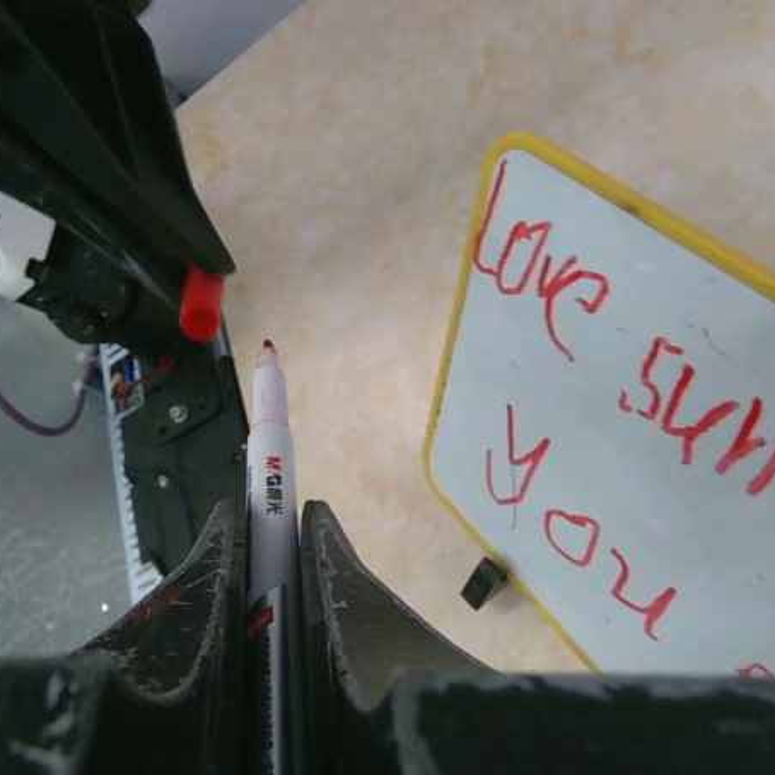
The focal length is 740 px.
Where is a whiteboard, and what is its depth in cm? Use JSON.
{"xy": [757, 521], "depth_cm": 24.3}
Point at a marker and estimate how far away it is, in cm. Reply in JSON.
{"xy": [263, 487], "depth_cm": 14.5}
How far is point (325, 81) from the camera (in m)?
0.618
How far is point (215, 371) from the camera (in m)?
0.578
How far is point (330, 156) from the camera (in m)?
0.588
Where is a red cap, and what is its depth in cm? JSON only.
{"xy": [203, 285], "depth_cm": 21.2}
